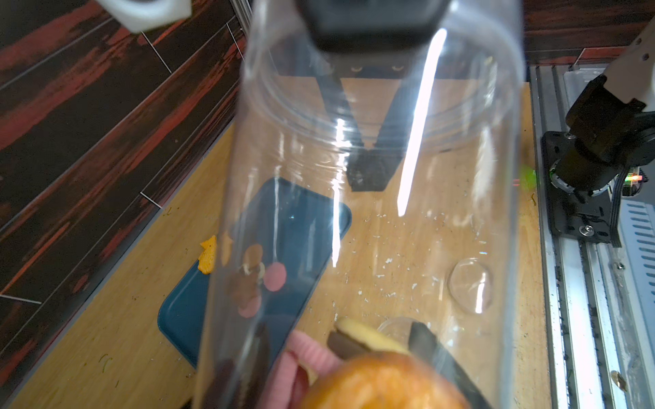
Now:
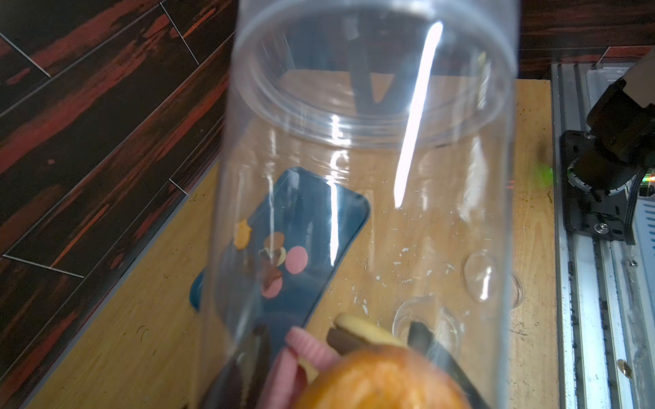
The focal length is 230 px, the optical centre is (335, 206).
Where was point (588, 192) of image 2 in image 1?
[572, 193]
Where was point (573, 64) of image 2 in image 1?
[550, 66]
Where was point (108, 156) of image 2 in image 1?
[68, 170]
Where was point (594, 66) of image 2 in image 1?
[571, 68]
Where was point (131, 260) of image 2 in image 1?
[98, 282]
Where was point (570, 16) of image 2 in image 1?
[545, 19]
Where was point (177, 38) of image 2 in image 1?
[145, 45]
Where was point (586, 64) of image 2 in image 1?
[563, 66]
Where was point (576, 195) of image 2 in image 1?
[559, 196]
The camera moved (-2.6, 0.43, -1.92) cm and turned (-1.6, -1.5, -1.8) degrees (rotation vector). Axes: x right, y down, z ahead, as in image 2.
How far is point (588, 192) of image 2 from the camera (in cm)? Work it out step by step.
In image 1: (572, 193)
Lens distortion: small
Without the rotation = (572, 193) rotated by (1.6, 1.5, 1.8) degrees = (586, 194)
Disparity in x = 586 - 588 = -2 px, too small to triangulate
Depth by eye ≈ 34.7 cm
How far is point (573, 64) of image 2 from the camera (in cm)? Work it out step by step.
In image 1: (550, 66)
Lens distortion: small, but non-square pixels can throw off triangulation
Depth by eye ≈ 51.3 cm
